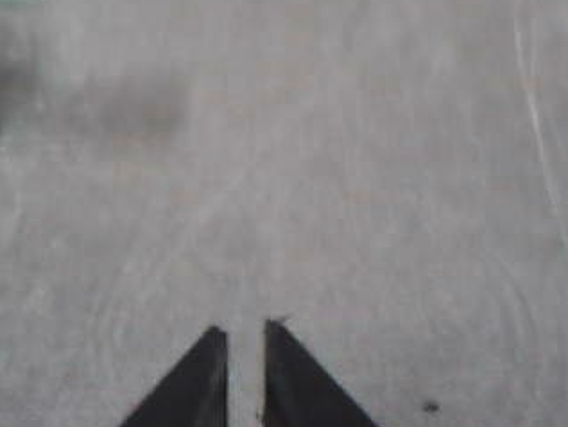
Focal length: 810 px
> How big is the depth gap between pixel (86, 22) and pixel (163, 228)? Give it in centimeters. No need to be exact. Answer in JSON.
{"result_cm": 15}
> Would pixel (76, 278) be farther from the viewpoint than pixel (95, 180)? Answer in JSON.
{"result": false}
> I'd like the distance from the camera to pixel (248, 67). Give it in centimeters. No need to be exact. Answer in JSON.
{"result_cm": 43}
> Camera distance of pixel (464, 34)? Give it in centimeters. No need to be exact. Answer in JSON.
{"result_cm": 45}
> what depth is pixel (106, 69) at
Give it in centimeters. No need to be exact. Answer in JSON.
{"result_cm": 43}
